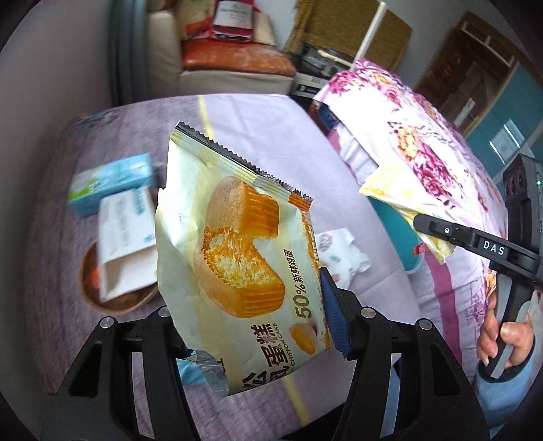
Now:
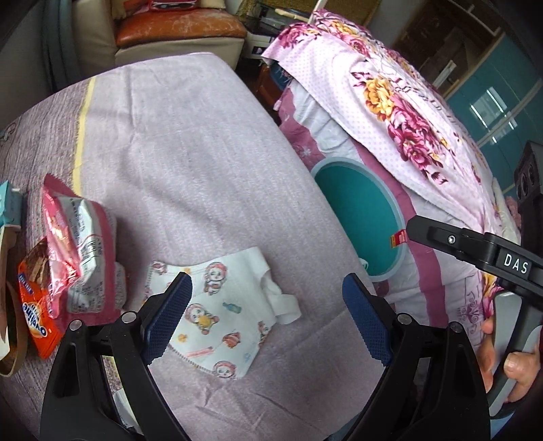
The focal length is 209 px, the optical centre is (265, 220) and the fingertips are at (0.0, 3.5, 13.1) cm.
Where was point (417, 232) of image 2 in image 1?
[422, 225]
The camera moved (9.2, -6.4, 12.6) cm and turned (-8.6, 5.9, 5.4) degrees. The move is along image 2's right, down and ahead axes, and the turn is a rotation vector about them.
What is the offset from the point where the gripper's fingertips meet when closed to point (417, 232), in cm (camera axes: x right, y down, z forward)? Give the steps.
In image 1: (422, 225)
Lens distortion: too large to triangulate
Depth by eye ≈ 12.0 cm
Right of the camera ≈ 10.9 cm
Down from the camera ≈ 0.9 cm
From the fingertips = (right, down, depth) - fingertips = (10.9, 0.9, 12.0) - (0.0, 3.5, 13.1) = (10.9, -2.6, -1.1) cm
Between the fingers? no
